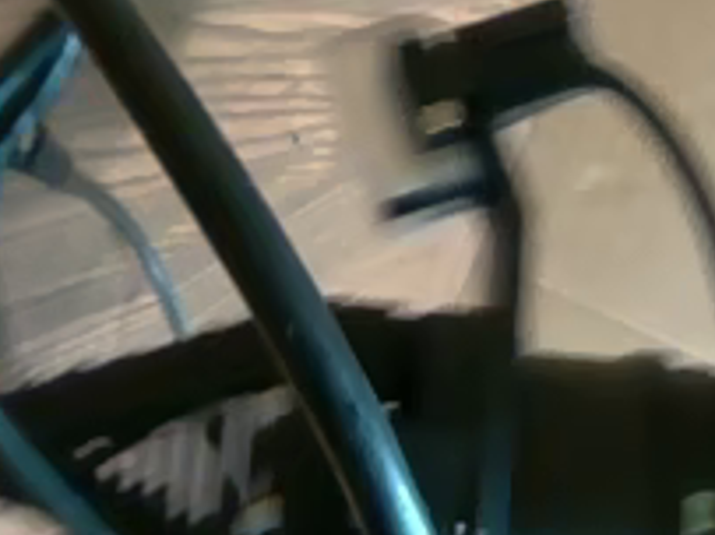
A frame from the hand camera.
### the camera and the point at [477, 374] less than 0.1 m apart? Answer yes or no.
no

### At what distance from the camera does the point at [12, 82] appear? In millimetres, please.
226 mm

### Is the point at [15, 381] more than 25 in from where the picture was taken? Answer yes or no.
no

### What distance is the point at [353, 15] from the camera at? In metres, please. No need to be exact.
0.40 m

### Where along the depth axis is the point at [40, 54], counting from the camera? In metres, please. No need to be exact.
0.23 m

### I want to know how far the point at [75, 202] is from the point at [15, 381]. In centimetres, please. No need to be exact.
5 cm

